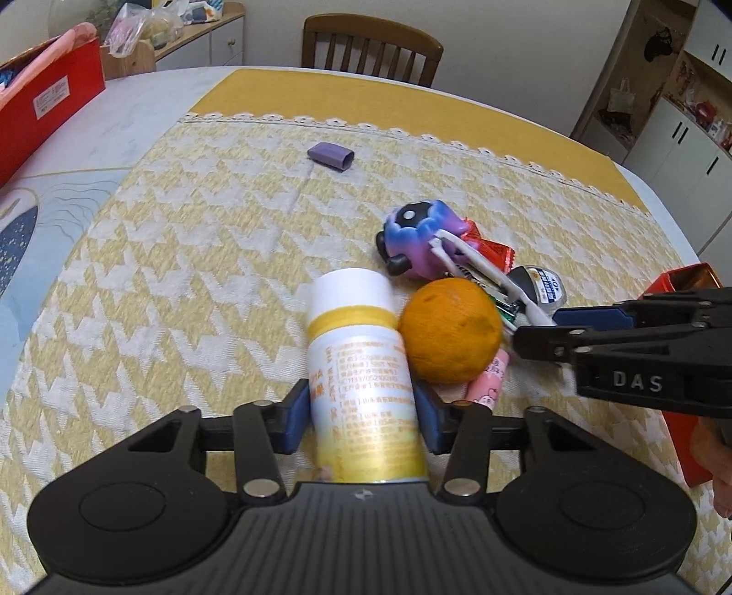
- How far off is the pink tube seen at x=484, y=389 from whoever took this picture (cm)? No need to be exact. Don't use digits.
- Seventeen centimetres
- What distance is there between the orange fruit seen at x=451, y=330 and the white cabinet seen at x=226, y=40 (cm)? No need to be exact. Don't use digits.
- One hundred three centimetres
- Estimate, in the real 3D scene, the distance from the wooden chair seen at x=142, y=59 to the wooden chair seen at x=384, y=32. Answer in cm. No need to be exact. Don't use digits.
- Seventy-one centimetres
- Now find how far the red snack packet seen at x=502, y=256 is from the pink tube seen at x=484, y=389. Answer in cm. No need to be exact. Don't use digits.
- Eleven centimetres
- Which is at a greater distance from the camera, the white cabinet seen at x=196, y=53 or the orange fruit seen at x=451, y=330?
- The white cabinet
